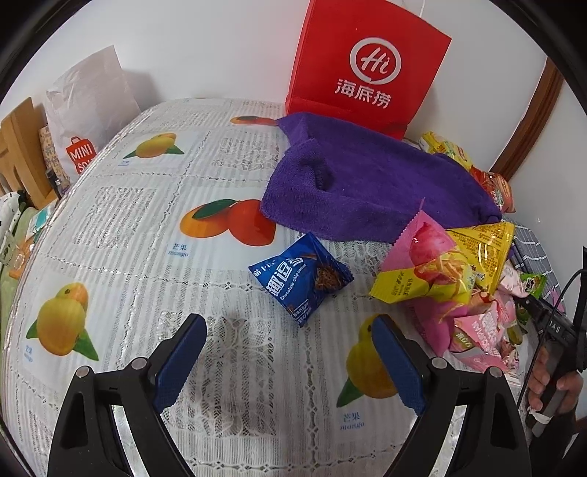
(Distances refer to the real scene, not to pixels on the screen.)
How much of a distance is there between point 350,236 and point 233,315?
116 millimetres

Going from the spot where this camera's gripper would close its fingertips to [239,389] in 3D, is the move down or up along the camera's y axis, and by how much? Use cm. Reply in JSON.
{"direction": "down", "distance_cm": 4.4}

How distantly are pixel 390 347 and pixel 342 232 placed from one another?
11.6 centimetres

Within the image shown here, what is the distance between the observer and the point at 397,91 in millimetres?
269

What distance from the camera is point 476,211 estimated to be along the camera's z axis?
28.1cm

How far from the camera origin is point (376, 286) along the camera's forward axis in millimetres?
137

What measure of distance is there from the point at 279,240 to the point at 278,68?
386 mm

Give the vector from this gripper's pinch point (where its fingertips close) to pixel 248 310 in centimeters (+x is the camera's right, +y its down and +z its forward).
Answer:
(-2.7, 0.2, 1.4)

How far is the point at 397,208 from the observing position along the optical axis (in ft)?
0.79

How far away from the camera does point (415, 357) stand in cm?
7.2

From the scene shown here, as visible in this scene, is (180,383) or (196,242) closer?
(180,383)

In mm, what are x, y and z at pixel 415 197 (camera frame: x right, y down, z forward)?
(174, -80, 269)

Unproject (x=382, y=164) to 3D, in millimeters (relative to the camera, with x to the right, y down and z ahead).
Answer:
(142, -138, 303)

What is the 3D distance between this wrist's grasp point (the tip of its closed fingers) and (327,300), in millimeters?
42

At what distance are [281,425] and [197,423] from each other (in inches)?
1.94

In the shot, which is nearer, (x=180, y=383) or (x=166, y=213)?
(x=180, y=383)

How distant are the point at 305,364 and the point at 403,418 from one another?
0.09 meters

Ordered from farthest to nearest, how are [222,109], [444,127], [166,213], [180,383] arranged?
[444,127], [222,109], [166,213], [180,383]

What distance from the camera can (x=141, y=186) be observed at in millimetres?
192

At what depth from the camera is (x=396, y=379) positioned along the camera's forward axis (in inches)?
3.06

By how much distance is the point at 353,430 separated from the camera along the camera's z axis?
0.11 meters

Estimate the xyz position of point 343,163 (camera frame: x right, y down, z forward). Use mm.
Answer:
(70, -120, 273)

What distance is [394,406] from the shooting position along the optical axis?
118mm

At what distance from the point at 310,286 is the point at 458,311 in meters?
0.11

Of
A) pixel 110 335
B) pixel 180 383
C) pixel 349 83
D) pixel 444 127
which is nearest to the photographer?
pixel 180 383

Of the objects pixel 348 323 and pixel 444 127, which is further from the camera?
pixel 444 127

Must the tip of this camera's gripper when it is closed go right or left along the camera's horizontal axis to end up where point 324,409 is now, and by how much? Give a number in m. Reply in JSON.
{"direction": "right", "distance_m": 0.022}
